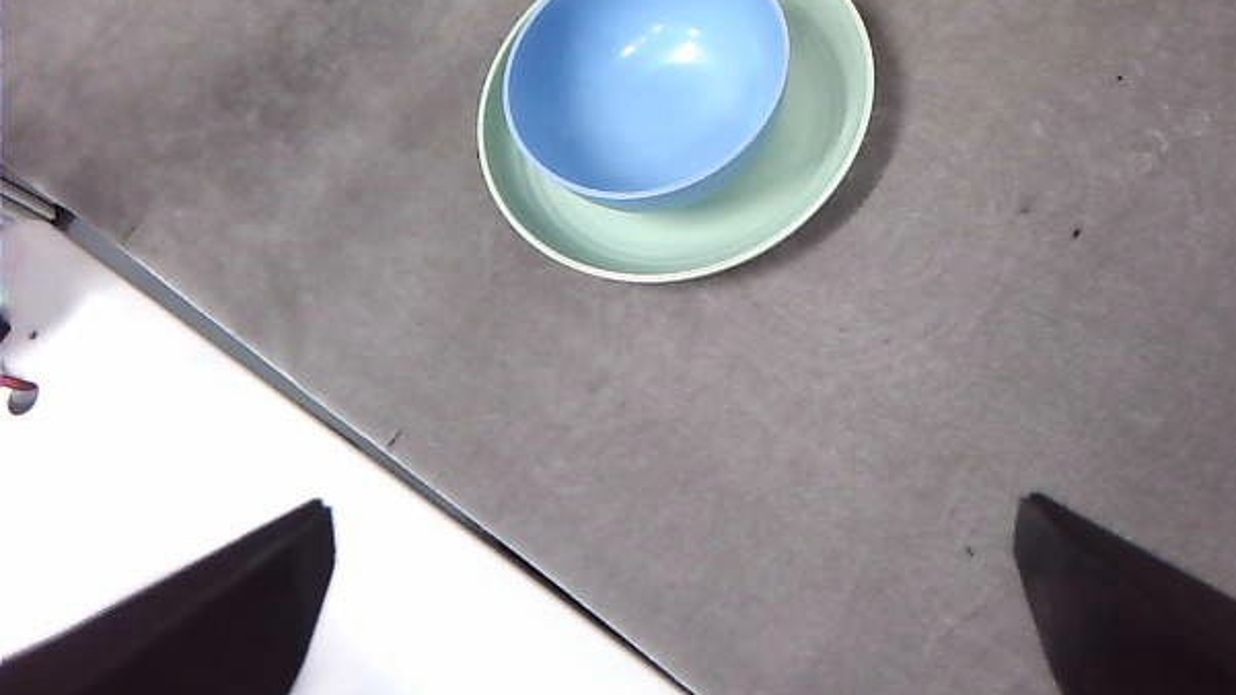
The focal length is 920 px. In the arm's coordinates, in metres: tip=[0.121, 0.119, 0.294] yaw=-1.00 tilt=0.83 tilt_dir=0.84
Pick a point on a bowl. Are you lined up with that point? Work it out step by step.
Bowl: pixel (646, 70)
Going straight down, the gripper lands at: (862, 661)
Gap right in the image ≈ -0.086 m
Gap up in the image ≈ 0.281 m
Image right, in the arm's axes = (cos(yaw), sin(yaw)) = (cos(-1.00), sin(-1.00)) = (0.540, -0.841)
Image up, in the arm's axes = (-sin(yaw), cos(yaw)) = (0.841, 0.540)
Move = gap right * image right + gap up * image up = -0.086 * (0.540, -0.841) + 0.281 * (0.841, 0.540) = (0.190, 0.224) m
Goal = tip + move = (0.121, 0.119) + (0.190, 0.224) = (0.311, 0.343) m
Distance to move = sqrt(0.190^2 + 0.224^2) = 0.294 m
Lined up (within 0.02 m)? 0.294 >= 0.02, so no
